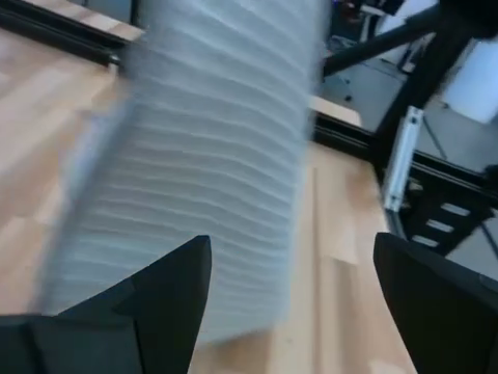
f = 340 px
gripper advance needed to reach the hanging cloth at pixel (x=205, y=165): 37 mm.
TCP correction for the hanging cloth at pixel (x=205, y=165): 33 mm to the left, 18 mm up.
